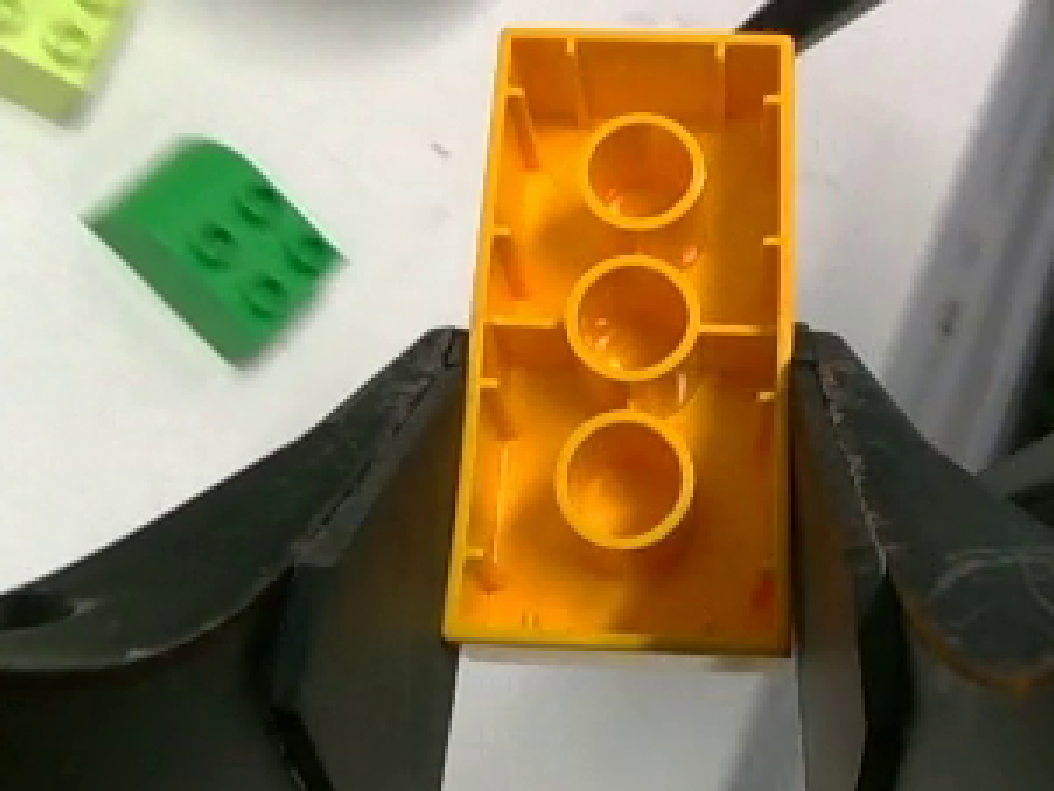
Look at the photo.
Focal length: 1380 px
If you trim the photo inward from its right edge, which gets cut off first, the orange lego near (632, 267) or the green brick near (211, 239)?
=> the orange lego
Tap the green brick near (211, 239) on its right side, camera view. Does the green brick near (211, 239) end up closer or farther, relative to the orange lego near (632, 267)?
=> farther
